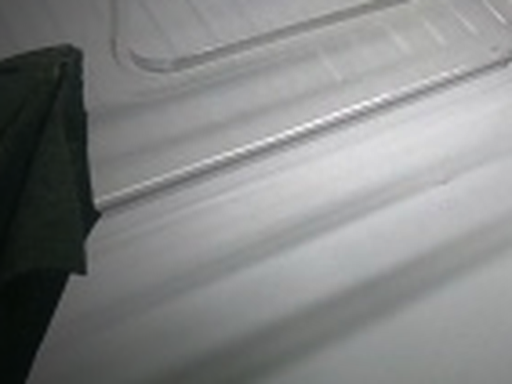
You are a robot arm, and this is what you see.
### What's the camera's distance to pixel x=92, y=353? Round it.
About 14 centimetres

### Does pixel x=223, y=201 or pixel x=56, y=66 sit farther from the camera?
Pixel x=223, y=201

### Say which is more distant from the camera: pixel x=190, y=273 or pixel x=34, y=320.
Pixel x=190, y=273

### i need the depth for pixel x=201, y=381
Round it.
About 14 centimetres

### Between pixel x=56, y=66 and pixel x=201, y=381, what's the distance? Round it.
About 7 centimetres

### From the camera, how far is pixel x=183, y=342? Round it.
About 15 centimetres

